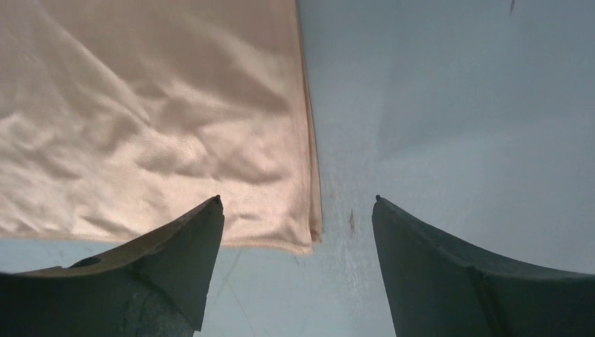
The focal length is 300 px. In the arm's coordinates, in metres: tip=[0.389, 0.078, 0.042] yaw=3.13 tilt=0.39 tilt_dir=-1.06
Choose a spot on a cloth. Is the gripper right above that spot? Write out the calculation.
Cloth: pixel (156, 116)
Where the gripper would land: (306, 173)
Gap right in the picture ≈ -0.086 m
Gap up in the picture ≈ 0.028 m
Picture right, in the arm's axes = (cos(yaw), sin(yaw)) = (cos(3.13), sin(3.13)) = (-1.000, 0.012)
Picture up, in the arm's axes = (-sin(yaw), cos(yaw)) = (-0.012, -1.000)
Move = gap right × picture right + gap up × picture up = -0.086 × (-1.000, 0.012) + 0.028 × (-0.012, -1.000) = (0.086, -0.029) m
Goal = tip + move = (0.389, 0.078) + (0.086, -0.029) = (0.475, 0.049) m
Length of the move = √(0.086² + (-0.029)²) = 0.091 m
Lined up (within 0.02 m)? 0.091 ≥ 0.02, so no
